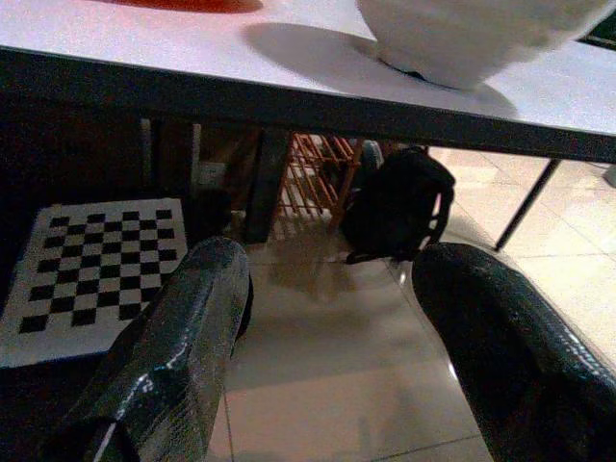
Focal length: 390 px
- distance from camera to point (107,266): 69 cm
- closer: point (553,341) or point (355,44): point (553,341)
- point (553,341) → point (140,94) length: 15 cm
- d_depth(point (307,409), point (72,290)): 19 cm
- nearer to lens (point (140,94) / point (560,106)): point (140,94)
